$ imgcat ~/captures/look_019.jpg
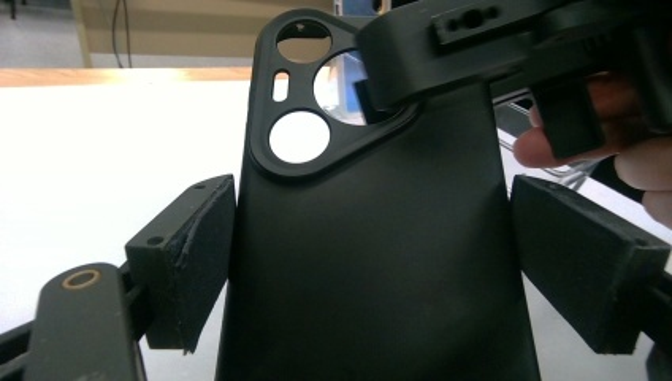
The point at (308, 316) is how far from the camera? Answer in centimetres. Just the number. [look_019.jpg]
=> 8
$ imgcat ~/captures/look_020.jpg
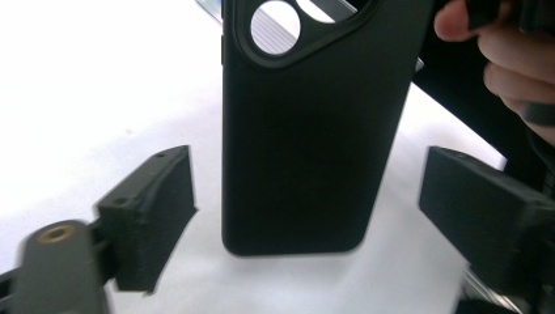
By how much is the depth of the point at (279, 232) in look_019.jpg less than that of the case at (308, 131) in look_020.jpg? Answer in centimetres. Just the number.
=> 3
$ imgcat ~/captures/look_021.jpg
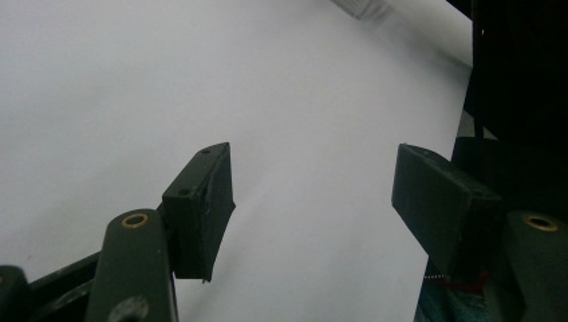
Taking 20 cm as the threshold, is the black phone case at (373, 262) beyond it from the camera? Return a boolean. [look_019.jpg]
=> False
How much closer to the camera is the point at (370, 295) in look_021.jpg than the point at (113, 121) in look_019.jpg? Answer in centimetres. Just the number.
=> 12
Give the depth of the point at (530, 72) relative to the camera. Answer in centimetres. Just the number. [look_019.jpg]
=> 14
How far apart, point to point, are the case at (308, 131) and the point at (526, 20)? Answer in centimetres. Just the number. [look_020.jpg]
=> 9
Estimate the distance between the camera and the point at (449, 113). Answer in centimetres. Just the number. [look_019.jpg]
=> 10
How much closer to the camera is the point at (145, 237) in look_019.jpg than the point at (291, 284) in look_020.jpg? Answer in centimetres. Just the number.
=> 11
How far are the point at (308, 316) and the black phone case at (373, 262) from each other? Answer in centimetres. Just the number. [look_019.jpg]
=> 2
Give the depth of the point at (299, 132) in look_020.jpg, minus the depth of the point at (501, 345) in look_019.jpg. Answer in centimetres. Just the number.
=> 4
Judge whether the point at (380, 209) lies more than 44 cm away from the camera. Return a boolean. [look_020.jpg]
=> False
